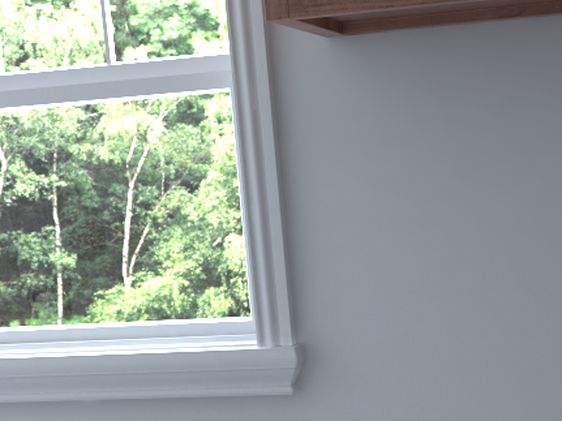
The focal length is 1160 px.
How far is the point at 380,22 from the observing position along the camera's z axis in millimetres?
2145

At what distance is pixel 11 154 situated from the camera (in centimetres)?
1464

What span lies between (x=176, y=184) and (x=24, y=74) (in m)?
12.2

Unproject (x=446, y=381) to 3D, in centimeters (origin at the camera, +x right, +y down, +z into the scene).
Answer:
(32, 33, 218)

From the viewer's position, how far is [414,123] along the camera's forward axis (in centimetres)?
217

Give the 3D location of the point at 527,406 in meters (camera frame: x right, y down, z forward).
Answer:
(0.47, 0.37, 2.14)

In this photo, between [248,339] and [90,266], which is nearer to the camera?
[248,339]

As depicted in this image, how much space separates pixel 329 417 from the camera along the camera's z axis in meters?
2.26

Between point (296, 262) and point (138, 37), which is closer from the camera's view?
point (296, 262)

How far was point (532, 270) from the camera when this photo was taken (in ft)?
6.95

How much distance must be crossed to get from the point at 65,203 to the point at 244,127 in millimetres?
12591

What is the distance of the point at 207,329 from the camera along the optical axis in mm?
2366

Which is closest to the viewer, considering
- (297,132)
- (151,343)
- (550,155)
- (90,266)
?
(550,155)

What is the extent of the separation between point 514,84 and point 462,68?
0.10 m

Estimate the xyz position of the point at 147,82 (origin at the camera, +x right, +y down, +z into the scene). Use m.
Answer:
(-0.26, -0.25, 2.37)

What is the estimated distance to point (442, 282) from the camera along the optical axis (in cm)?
217

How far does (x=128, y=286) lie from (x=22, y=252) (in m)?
1.32

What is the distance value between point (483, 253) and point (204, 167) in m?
12.6

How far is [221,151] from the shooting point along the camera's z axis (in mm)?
14667

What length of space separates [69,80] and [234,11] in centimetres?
42

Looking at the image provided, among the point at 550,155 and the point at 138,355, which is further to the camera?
the point at 138,355

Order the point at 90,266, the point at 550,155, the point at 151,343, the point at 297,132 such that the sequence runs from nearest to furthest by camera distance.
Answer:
the point at 550,155 → the point at 297,132 → the point at 151,343 → the point at 90,266

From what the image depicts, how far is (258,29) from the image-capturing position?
2.22 m
